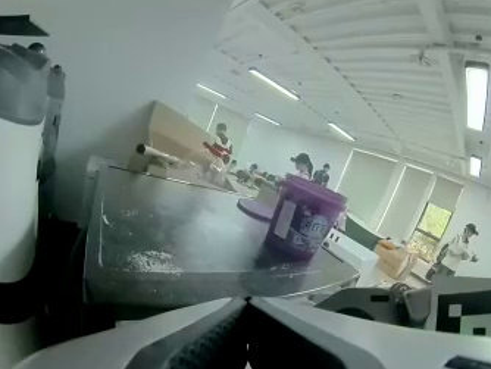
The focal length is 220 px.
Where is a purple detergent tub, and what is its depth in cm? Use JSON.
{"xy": [302, 216], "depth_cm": 46.6}
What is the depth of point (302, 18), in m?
2.103
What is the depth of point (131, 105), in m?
1.334
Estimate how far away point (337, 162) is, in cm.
524.1
